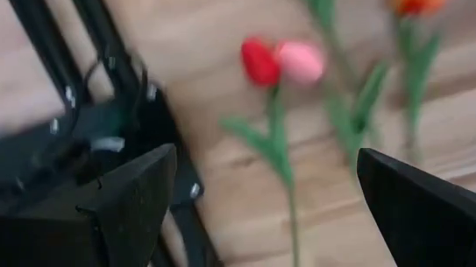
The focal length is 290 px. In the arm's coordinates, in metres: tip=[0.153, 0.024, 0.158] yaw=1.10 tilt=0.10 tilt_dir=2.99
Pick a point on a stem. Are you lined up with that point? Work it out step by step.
Stem: pixel (293, 206)
Going straight down, the gripper lands at: (262, 88)
Offset right in the picture ≈ 0.035 m
Offset up in the picture ≈ -0.133 m
Picture right, in the arm's axes = (cos(yaw), sin(yaw)) = (cos(1.10), sin(1.10)) = (0.454, 0.891)
Picture up, in the arm's axes = (-sin(yaw), cos(yaw)) = (-0.891, 0.454)
Move = offset right * picture right + offset up * picture up = 0.035 * (0.454, 0.891) + (-0.133) * (-0.891, 0.454) = (0.134, -0.029) m
Goal = tip + move = (0.153, 0.024) + (0.134, -0.029) = (0.287, -0.005) m
Length of the move = sqrt(0.134^2 + (-0.029)^2) = 0.137 m
Lined up (within 0.02 m)? 0.137 >= 0.02, so no
